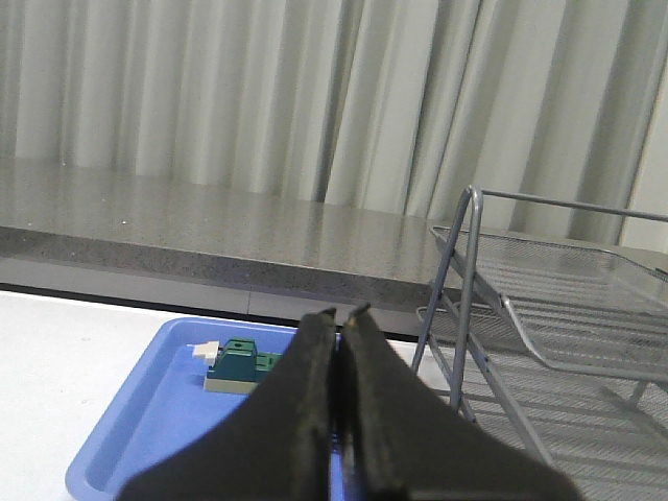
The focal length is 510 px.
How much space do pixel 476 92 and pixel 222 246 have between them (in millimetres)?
767

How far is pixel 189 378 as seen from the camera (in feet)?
1.869

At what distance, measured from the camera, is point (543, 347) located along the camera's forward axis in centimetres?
41.1

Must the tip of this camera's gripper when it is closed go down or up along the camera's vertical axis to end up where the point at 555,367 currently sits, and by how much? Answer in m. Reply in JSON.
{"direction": "down", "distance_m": 0.070}

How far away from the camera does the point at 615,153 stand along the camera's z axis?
51.71 inches

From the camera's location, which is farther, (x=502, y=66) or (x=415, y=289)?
(x=502, y=66)

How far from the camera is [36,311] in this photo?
0.677 metres

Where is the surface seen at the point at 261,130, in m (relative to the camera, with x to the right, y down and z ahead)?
(-0.170, -0.230, 1.197)

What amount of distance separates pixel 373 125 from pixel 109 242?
72.0cm

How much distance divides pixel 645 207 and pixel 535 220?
0.900 feet

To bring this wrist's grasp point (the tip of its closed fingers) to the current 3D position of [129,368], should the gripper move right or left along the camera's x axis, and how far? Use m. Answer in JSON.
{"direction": "left", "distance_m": 0.228}

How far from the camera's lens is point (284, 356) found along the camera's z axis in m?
0.089

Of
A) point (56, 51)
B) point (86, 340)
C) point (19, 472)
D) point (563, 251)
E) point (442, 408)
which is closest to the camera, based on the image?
point (442, 408)

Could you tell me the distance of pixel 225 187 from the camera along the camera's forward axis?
125.2cm

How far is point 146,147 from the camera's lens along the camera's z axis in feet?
3.995

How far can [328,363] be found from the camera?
8.8 cm

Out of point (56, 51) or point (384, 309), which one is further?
point (56, 51)

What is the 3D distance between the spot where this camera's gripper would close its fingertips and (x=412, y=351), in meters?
0.643

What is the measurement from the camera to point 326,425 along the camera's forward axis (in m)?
0.068

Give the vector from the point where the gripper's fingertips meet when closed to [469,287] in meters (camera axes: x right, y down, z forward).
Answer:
(0.126, 0.021, 0.365)

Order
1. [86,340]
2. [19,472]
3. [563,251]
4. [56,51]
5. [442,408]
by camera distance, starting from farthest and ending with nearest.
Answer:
[56,51] > [563,251] > [86,340] > [19,472] > [442,408]

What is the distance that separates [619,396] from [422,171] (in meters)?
0.714

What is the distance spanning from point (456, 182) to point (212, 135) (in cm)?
60.4

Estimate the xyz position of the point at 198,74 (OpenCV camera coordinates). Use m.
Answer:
(-0.310, -0.354, 1.182)

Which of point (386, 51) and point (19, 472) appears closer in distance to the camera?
point (19, 472)

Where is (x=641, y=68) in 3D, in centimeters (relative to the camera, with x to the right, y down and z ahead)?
(74.7, -39.2, 126.4)

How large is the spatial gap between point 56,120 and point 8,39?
19.5 centimetres
